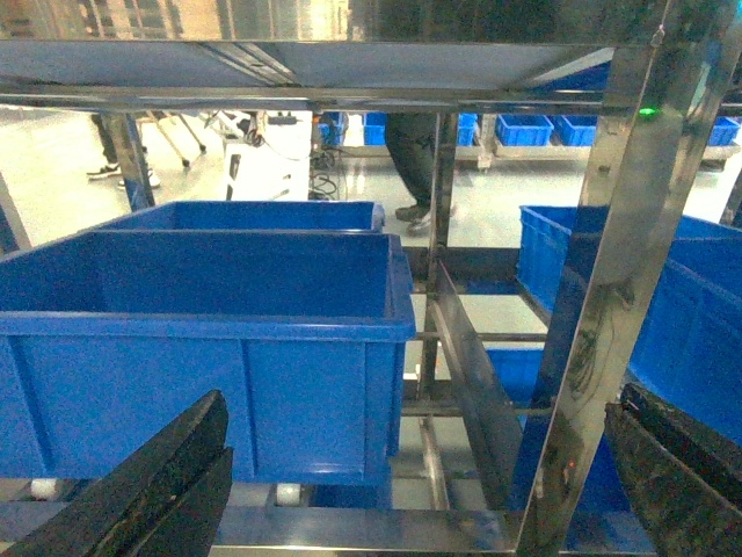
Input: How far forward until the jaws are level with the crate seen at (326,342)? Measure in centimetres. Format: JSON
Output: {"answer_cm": 23.0}
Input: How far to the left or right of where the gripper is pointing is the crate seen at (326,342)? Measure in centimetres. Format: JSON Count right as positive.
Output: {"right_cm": -5.3}
